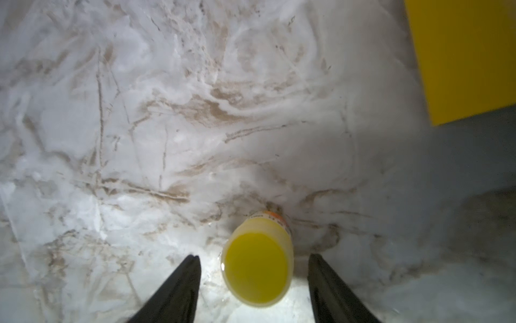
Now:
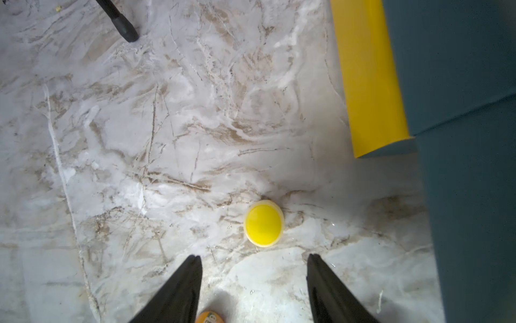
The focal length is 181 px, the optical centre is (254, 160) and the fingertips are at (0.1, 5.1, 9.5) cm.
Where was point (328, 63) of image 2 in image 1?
out of view
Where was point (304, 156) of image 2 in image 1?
[333, 133]
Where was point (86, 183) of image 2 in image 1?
[29, 201]
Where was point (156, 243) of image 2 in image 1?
[123, 278]
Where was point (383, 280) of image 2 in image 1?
out of view
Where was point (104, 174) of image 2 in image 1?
[49, 186]
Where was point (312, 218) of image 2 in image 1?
[355, 235]
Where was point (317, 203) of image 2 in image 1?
[361, 210]
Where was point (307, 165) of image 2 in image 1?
[339, 147]
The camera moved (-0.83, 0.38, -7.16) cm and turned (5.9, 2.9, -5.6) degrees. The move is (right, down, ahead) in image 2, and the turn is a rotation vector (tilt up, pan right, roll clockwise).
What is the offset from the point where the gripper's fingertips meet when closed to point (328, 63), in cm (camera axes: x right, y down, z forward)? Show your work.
Same point in image 1: out of view, so can't triangulate
Depth ≈ 19.1 cm
Right of the camera ≈ 7.8 cm
Down from the camera ≈ -9.5 cm
Offset = (right, down, depth) - fingertips = (7.8, -9.5, 19.1) - (0.1, 5.1, 9.5) = (7.7, -14.6, 9.6) cm
If I closed now, would that point be between the fingertips? no
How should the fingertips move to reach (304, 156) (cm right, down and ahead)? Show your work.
Same point in image 1: (333, 133)
Lens distortion: small
Corrected for the turn = (333, 133) rotated by (-5.9, -2.9, 5.6) degrees = (323, 159)
Shift in x = 323 - 304 = 19 px
Pixels from centre = 323 - 254 = 69 px
Depth = (focal length * move right - pixels from centre * move ahead) / shift = (181 * (-0.83) - 69 * (-7.16)) / 19 = (-150.23 - (-494.04)) / 19 = 343.81 / 19 = 18.1 cm
Right of the camera = (x - centre x) * depth / focal length = (304 - 254) * 18.1 / 181 = 5.0 cm
Down from the camera = (y - centre y) * depth / focal length = (156 - 160) * 18.1 / 181 = -0.4 cm
Offset = (right, down, depth) - fingertips = (5.0, -0.4, 18.1) - (0.1, 5.1, 9.5) = (4.9, -5.5, 8.6) cm
If I closed now, would that point be between the fingertips? no
